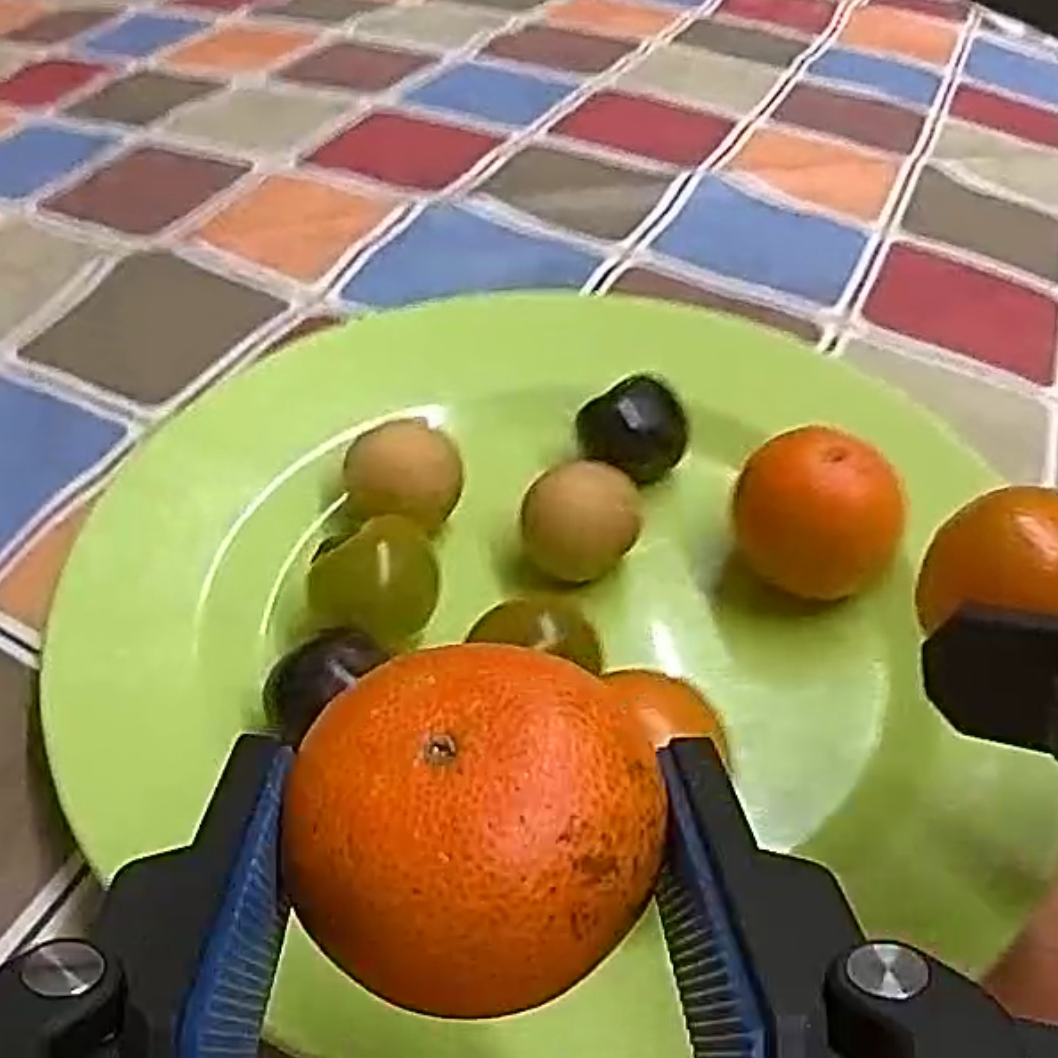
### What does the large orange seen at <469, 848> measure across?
It measures about 38 millimetres.

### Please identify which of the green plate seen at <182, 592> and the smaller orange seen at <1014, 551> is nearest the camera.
It's the smaller orange.

